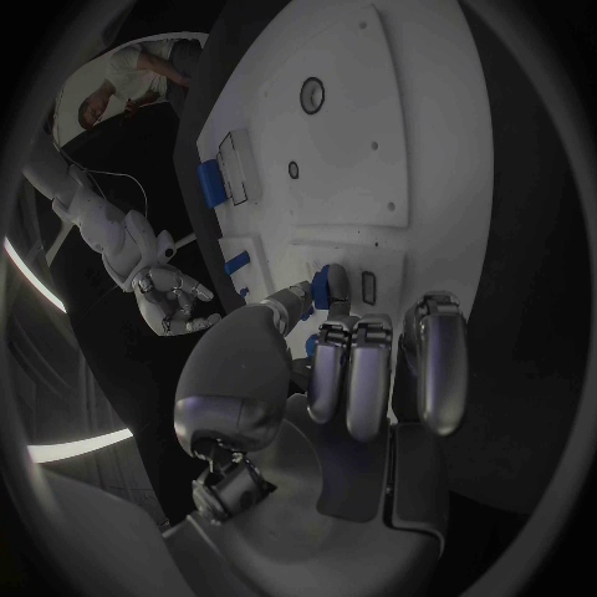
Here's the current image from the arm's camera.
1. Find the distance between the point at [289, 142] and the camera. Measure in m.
0.119
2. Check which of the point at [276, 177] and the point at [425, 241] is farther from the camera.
point at [276, 177]
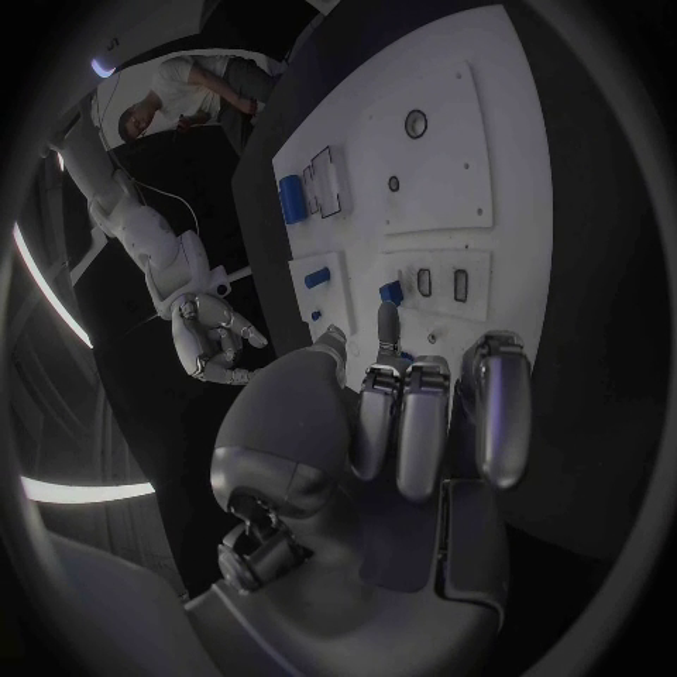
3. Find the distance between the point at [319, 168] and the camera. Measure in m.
0.188
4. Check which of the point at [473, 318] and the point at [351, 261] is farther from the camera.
point at [351, 261]
